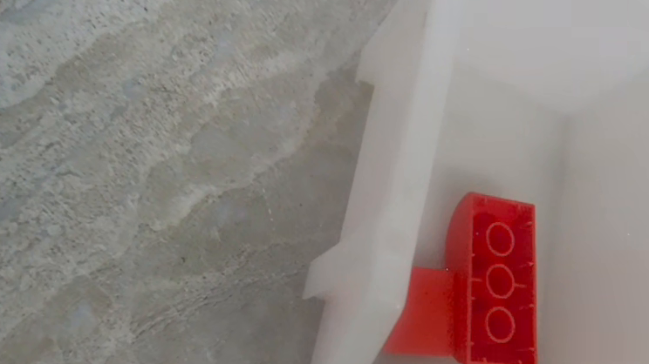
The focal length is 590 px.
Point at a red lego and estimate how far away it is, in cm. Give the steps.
Location: (472, 302)
Opposite edges: (459, 362), (485, 195)
Apparent span = sqrt((485 - 459)**2 + (362 - 195)**2) = 169 px
Real span ~ 6.3 cm
Depth = focal length * real span / apparent span = 590 * 6.3 / 169 = 22.0 cm
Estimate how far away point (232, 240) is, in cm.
21.7
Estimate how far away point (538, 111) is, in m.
0.28
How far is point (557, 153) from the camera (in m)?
0.28
